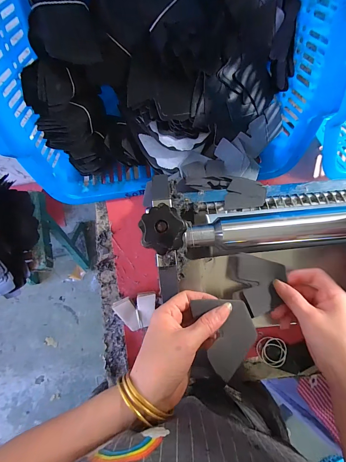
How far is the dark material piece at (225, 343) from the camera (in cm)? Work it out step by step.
Endpoints: (197, 300), (227, 382)
Actual span: about 9.2 cm
Span in the image = sqrt((227 - 197)^2 + (382 - 300)^2) = 87 px
Focal length: about 260 px
Depth = focal length * actual span / span in the image = 260 * 9.2 / 87 = 27.5 cm
